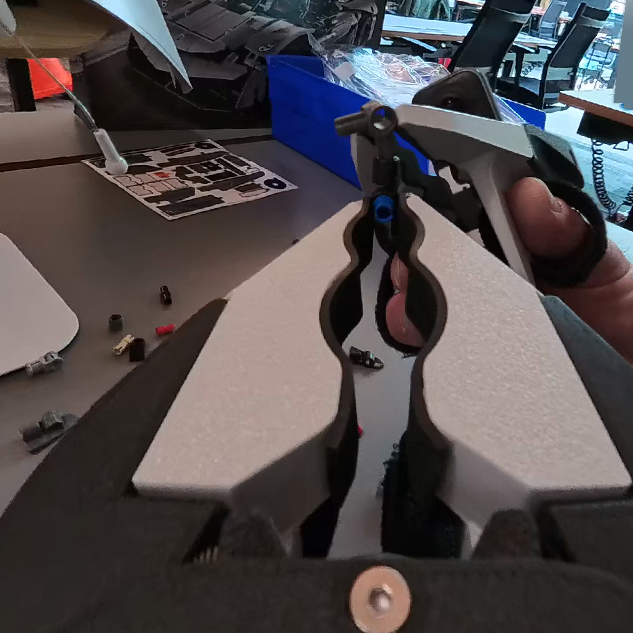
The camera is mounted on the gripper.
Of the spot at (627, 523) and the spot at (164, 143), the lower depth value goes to the spot at (627, 523).
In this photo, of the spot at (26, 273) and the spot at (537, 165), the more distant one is the spot at (26, 273).
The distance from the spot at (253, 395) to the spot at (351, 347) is 241 millimeters.
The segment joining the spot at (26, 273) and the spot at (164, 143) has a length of 291 millimeters.
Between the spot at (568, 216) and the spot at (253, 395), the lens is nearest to the spot at (253, 395).
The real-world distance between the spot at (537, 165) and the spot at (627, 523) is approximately 135 millimeters.
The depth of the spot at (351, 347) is 318 millimeters.
